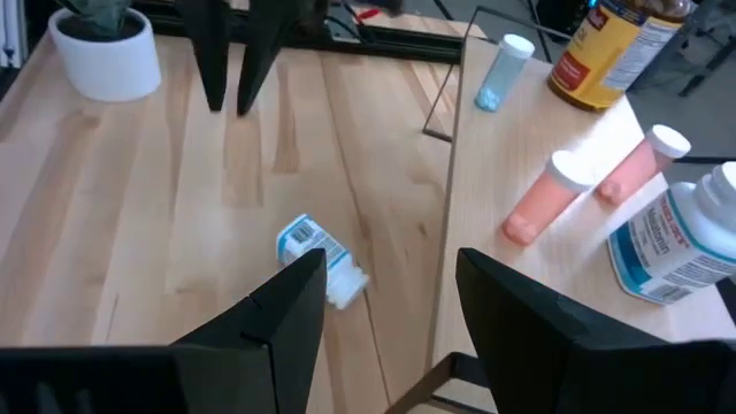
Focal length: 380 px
Is the pixel column number of the small white-capped bottle @ (514, 46) lower than that of the image's centre column?
Answer:
no
If the small white-capped bottle @ (514, 46) and the bigger white bottle @ (673, 245) got mixed up and traded places, where would the bigger white bottle @ (673, 245) sit relative to the small white-capped bottle @ (514, 46) afterward, right or left?
Answer:
left
As seen from the camera, a string stretched from the bigger white bottle @ (673, 245) to the gripper would run in which direction, right or left?
Answer:
left
Reading the picture as a north-up map, is the small white-capped bottle @ (514, 46) further south than the white cap @ (671, 144)?
Answer:
no
